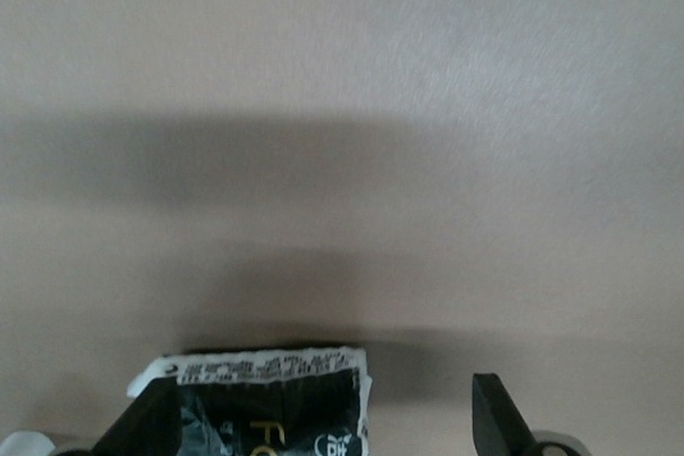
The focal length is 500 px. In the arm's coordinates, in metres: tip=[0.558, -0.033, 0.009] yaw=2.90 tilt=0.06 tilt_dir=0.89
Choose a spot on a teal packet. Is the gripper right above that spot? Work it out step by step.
Teal packet: at (274, 419)
Where the gripper would land: (326, 384)
Gap right in the picture ≈ -0.015 m
Gap up in the picture ≈ -0.006 m
Picture right, in the arm's axes = (cos(yaw), sin(yaw)) = (cos(2.90), sin(2.90)) = (-0.971, 0.239)
Picture up, in the arm's axes = (-sin(yaw), cos(yaw)) = (-0.239, -0.971)
Move = gap right × picture right + gap up × picture up = -0.015 × (-0.971, 0.239) + (-0.006) × (-0.239, -0.971) = (0.016, 0.002) m
Goal = tip + move = (0.558, -0.033) + (0.016, 0.002) = (0.574, -0.031) m
Length of the move = √(0.016² + 0.002²) = 0.016 m
Lined up (within 0.02 m)? 0.016 < 0.02, so yes
